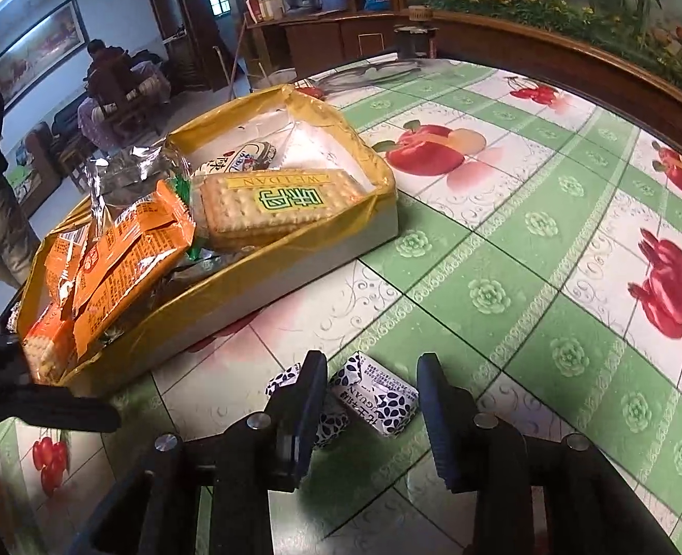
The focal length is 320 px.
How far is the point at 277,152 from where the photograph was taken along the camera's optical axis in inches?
7.61

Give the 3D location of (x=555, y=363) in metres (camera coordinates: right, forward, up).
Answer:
(0.097, 0.118, -0.040)

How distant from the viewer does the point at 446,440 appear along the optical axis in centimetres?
7.2

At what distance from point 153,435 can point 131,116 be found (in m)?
3.284

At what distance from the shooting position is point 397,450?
114 millimetres

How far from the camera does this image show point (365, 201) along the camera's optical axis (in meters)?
0.146

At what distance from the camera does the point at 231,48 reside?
281.5 centimetres

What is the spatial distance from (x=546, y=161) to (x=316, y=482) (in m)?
0.262

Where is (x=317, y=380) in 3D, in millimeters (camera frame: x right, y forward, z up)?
(-8, 105, -35)

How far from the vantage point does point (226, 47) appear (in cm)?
274.0

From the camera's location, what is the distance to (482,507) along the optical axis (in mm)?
48

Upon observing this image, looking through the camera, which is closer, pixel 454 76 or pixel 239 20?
pixel 454 76

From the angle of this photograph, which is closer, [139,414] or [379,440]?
[379,440]

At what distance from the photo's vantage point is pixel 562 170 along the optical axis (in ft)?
0.634

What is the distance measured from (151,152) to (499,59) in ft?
3.608

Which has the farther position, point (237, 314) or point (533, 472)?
point (237, 314)

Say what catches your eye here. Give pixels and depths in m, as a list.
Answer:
- green fruit-print tablecloth (543,254): 0.154 m
- big cracker pack (279,205): 0.147 m
- yellow-lined box (385,213): 0.157 m

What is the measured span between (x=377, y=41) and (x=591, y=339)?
1.377 metres
